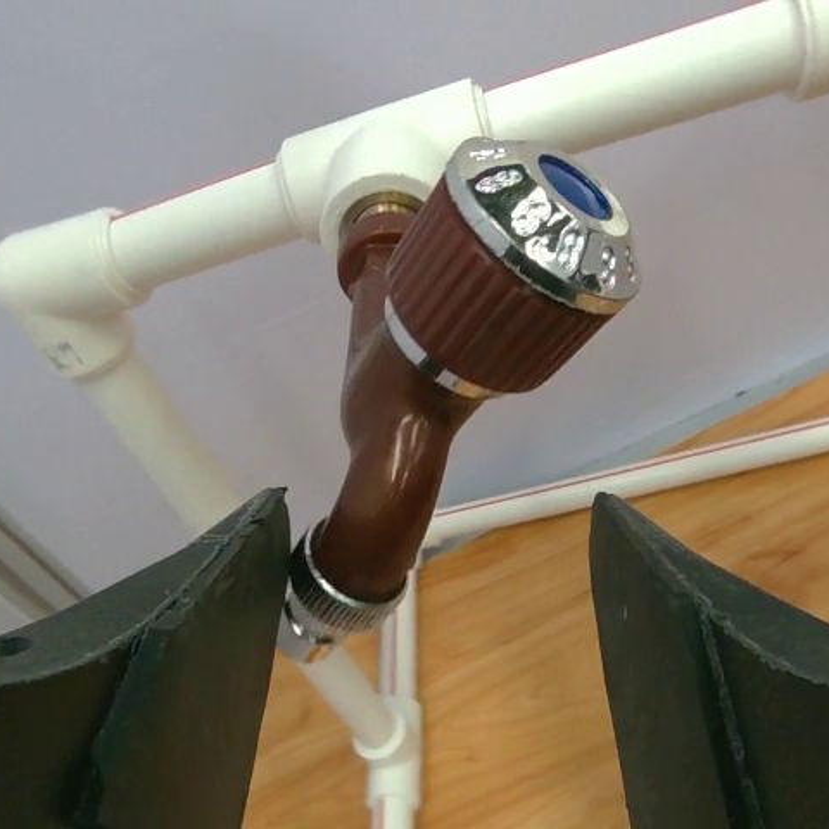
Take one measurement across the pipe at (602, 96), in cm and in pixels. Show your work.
Physical span ≈ 8.3 cm
Opposite edges: (493, 129), (803, 38)
Span in pixels = sqrt((803 - 493)^2 + (129 - 38)^2) = 323 px
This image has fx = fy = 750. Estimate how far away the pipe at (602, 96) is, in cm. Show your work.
Depth = focal length * physical span / span in pixels = 750 * 8.3 / 323 = 19.3 cm
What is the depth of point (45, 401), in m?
0.477
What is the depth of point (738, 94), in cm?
20.3
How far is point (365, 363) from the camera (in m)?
0.143
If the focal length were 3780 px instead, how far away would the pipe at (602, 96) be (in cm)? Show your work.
Depth = focal length * physical span / span in pixels = 3780 * 8.3 / 323 = 97.1 cm
